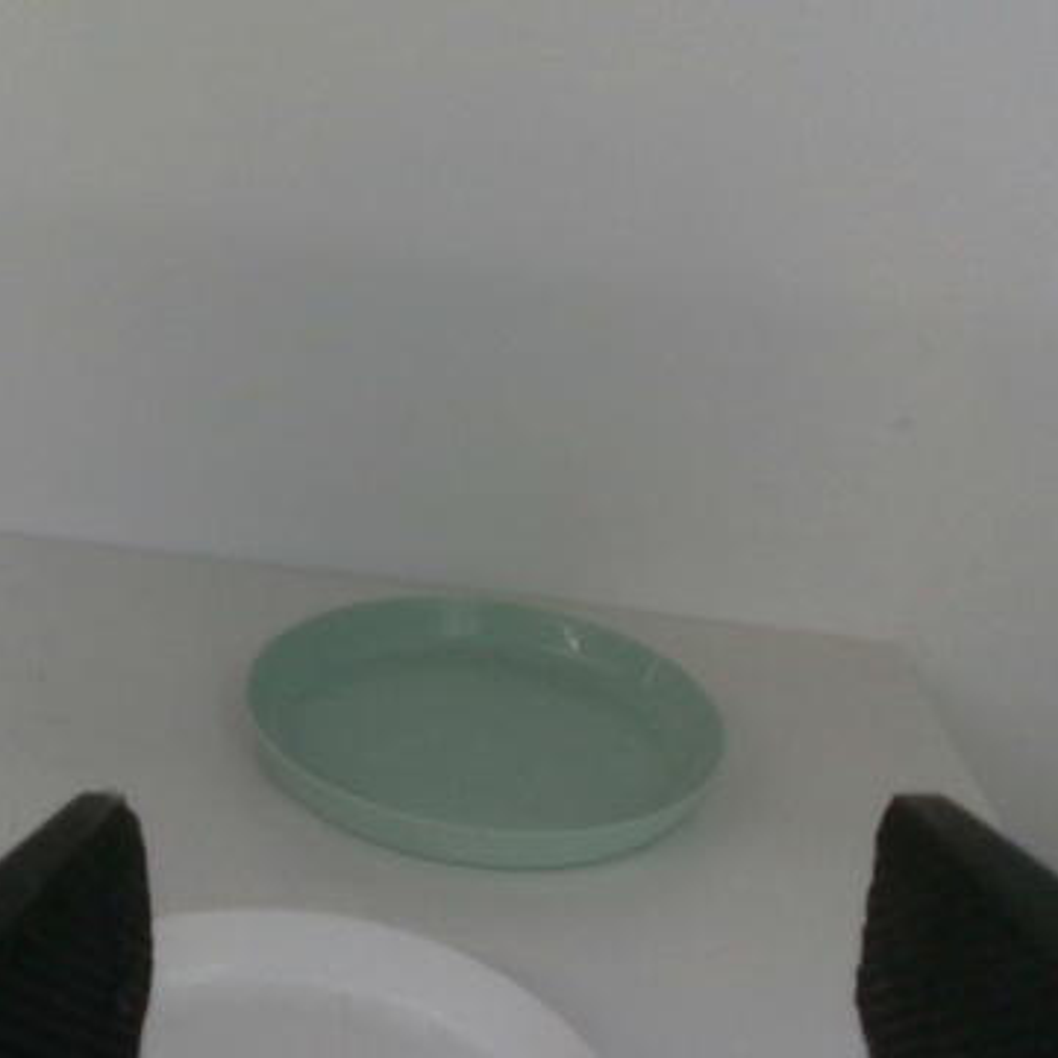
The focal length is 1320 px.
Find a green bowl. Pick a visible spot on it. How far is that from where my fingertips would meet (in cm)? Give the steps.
Where the fingertips would meet: at (509, 894), depth ≈ 11.9 cm
Green bowl: at (483, 730), depth ≈ 54.4 cm
Ahead = object depth - fingertip depth = 54.4 - 11.9 = 42.5 cm
Right of the fingertips ≈ 1.6 cm
Down from the fingertips ≈ 4.8 cm
Total distance = √(ahead² + right² + down²) = √(42.5² + 1.6² + 4.8²) = 42.8 cm
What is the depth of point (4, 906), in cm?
9.2
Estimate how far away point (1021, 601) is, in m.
0.644
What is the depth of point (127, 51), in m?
0.577
